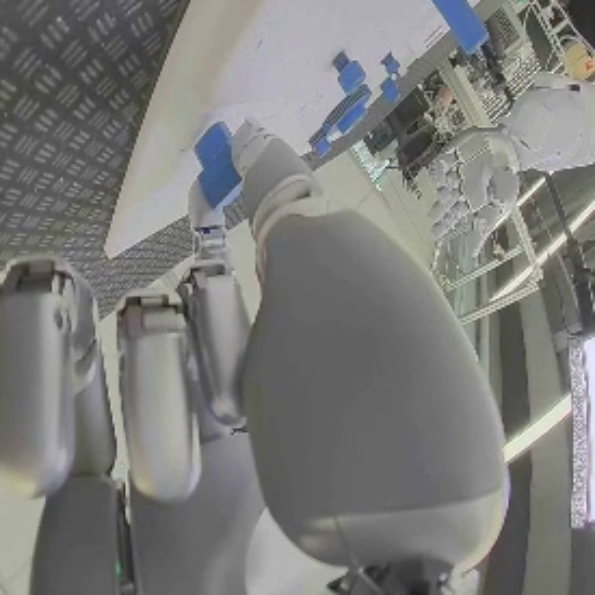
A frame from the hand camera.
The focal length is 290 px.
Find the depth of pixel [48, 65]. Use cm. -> 4.7 centimetres.
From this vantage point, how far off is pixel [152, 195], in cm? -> 13.7 centimetres.
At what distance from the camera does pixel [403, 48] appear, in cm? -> 23.1 centimetres.
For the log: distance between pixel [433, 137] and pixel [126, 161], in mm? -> 2222 millimetres.
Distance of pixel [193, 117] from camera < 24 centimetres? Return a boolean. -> True
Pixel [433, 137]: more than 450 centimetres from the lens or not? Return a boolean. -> False
